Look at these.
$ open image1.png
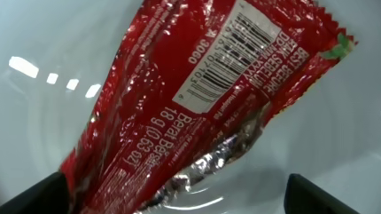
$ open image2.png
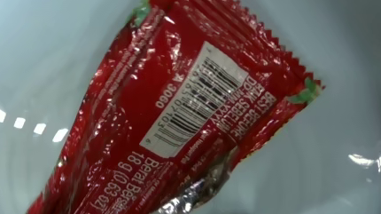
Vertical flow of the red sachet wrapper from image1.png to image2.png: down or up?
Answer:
down
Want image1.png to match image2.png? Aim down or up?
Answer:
up
